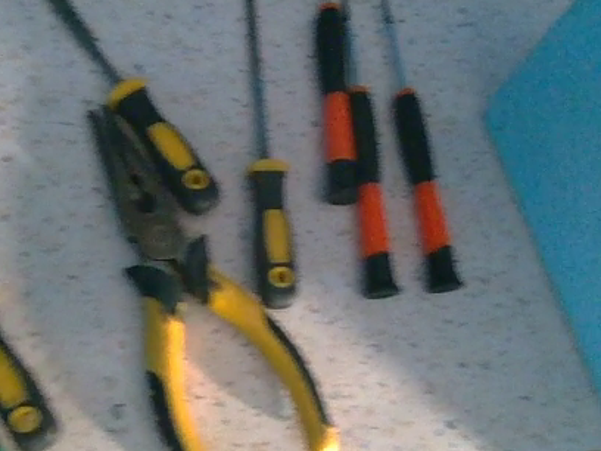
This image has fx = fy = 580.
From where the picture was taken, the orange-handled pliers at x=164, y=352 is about 0.201 meters away.
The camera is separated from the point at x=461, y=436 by 0.238 meters.
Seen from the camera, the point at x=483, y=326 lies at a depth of 0.256 meters.
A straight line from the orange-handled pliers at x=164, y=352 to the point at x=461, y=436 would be 0.130 meters long.
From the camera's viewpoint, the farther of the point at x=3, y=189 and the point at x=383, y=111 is the point at x=383, y=111.
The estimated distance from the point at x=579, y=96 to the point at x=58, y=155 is 0.199 meters.
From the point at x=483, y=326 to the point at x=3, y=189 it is 0.208 meters.
